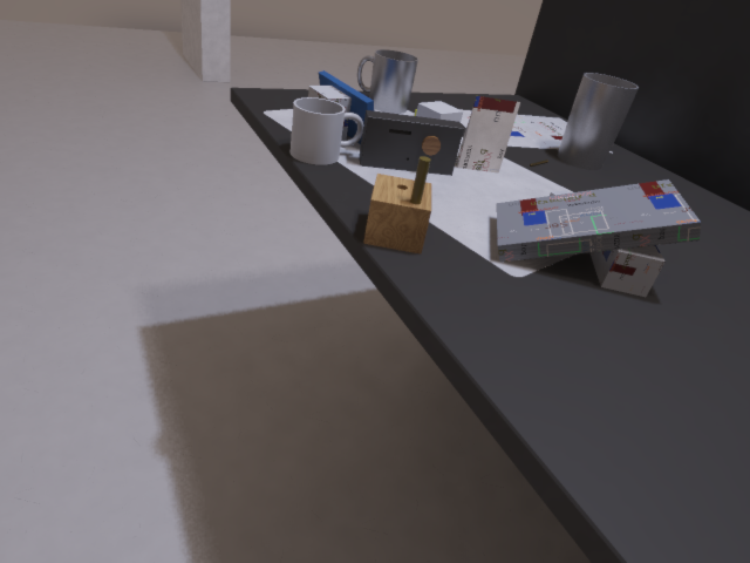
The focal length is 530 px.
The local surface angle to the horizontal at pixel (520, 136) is 0°.
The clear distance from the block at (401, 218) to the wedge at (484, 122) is 9.1 inches.
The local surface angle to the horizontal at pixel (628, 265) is 90°.
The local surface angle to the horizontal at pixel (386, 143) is 90°.
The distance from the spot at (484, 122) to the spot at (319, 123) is 10.5 inches.
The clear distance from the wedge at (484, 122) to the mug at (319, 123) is 6.5 inches.
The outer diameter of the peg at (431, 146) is 1.1 inches.
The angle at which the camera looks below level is 34°.
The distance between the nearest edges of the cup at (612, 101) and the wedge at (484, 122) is 6.8 inches.
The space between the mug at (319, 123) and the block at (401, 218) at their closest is 6.2 inches.
